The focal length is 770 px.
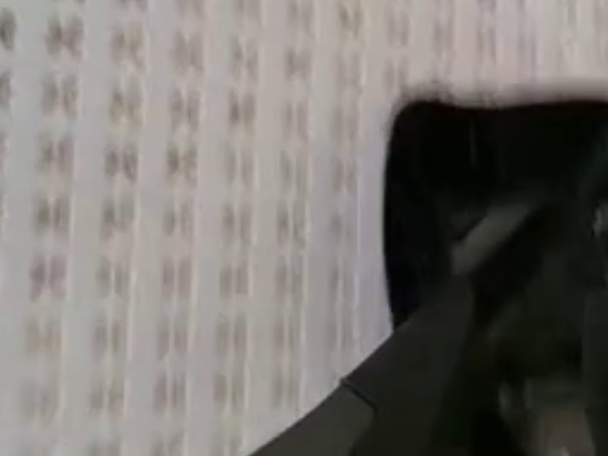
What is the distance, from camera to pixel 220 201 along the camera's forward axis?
161mm

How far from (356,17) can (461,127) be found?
33 millimetres

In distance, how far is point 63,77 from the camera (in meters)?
0.15

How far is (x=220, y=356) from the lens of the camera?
16.0 centimetres

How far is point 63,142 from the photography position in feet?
0.51

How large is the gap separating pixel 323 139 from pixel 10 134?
57 millimetres

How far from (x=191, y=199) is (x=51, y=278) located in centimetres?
2.8

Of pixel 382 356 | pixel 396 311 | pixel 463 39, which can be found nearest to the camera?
pixel 382 356

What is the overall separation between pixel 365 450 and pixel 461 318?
3.3 centimetres

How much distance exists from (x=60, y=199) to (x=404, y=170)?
0.07 metres

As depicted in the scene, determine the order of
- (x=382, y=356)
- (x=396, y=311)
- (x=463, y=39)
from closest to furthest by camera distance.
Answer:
(x=382, y=356)
(x=396, y=311)
(x=463, y=39)

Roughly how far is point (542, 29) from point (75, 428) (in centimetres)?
13.1

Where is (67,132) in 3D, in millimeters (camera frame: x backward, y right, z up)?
(-155, -42, 18)

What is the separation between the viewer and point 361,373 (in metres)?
0.08

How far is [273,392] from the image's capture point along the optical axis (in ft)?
0.53

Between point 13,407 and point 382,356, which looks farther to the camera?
point 13,407

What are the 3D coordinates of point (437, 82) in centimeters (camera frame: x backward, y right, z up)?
(-17.1, 3.0, 3.3)

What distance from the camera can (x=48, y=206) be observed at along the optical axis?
0.15m

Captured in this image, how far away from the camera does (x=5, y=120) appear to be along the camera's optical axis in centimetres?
15.2

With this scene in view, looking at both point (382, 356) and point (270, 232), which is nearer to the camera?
point (382, 356)

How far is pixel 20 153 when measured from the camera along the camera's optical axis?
15.3 centimetres

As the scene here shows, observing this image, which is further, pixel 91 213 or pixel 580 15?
pixel 580 15

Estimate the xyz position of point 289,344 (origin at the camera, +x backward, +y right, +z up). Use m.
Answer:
(-0.163, -0.002, -0.024)
